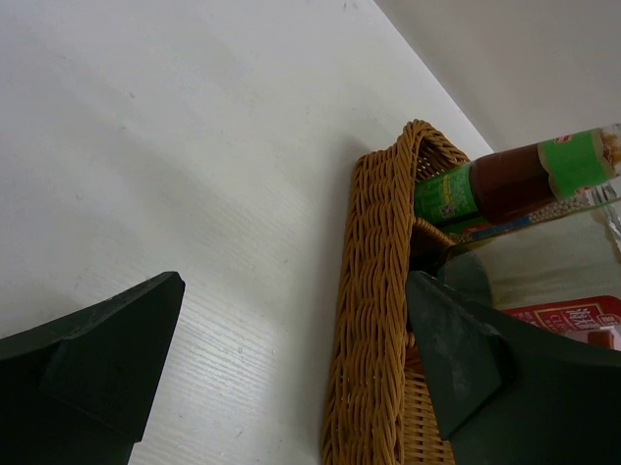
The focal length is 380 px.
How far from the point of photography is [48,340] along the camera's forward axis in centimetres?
8.0

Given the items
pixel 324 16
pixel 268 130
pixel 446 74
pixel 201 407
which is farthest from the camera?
pixel 446 74

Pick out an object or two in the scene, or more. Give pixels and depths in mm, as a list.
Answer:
- sauce bottle (519, 179): 257 mm

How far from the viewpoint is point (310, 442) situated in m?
0.236

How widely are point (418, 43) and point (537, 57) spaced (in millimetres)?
153

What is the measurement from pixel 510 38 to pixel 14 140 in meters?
0.544

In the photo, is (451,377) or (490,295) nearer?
(451,377)

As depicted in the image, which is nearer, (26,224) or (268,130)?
(26,224)

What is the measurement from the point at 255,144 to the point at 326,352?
15.6 cm

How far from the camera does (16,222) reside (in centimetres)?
17.0

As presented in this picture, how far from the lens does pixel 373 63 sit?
42.1 centimetres

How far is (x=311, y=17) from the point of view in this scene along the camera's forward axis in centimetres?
36.8

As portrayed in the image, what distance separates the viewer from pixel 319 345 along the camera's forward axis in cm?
26.3

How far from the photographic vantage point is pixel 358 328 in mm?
255

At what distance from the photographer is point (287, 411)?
0.764 ft

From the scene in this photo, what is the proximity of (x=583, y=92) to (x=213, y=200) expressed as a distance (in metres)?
0.533

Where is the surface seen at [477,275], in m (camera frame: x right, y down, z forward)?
(0.103, 0.027, 0.238)

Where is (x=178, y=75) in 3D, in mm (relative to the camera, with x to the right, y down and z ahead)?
(-87, -103, 250)
